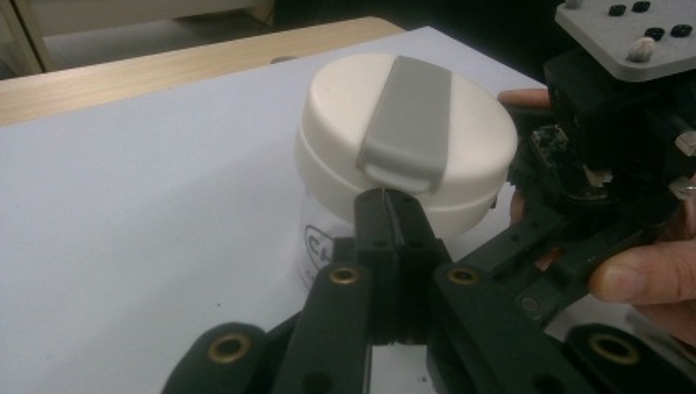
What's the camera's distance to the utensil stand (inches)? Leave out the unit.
can't see any utensil stand

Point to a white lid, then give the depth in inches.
(x=406, y=140), 4.3 inches

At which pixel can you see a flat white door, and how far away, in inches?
flat white door not found

